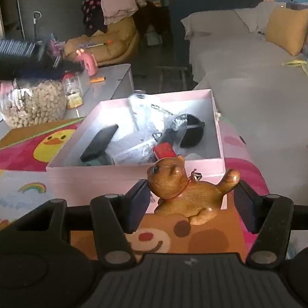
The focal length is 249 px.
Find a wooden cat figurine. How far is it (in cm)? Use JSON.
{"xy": [191, 190], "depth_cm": 12.7}
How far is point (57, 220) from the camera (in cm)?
6.8
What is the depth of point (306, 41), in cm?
115.4
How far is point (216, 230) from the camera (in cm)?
23.5
